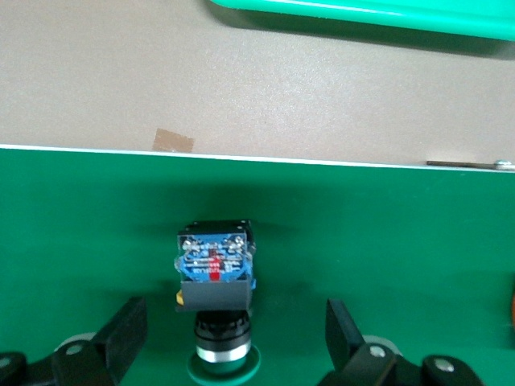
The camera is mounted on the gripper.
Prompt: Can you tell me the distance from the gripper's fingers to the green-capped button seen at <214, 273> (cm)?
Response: Close to 3.7 centimetres.

